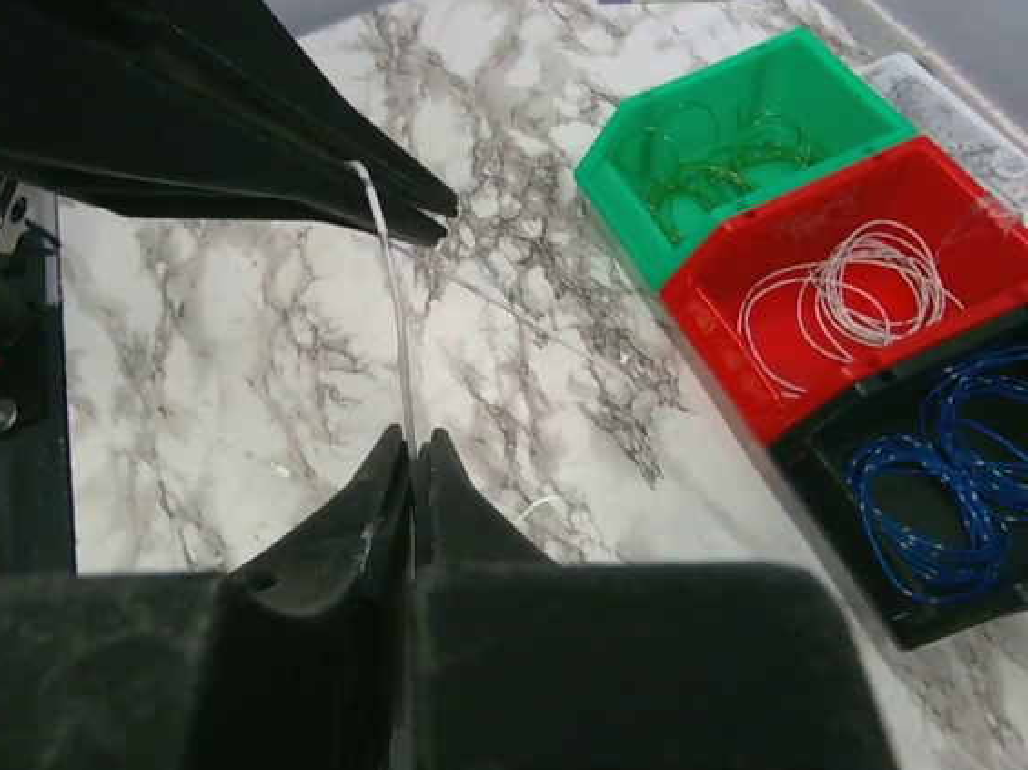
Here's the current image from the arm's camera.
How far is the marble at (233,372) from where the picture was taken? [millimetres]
Its depth is about 536 millimetres.
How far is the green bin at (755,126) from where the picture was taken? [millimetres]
Its depth is about 539 millimetres.
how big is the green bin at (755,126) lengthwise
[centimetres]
Roughly 18.6 centimetres at its longest.
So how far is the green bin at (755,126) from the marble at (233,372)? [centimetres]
Looks like 43.7 centimetres.
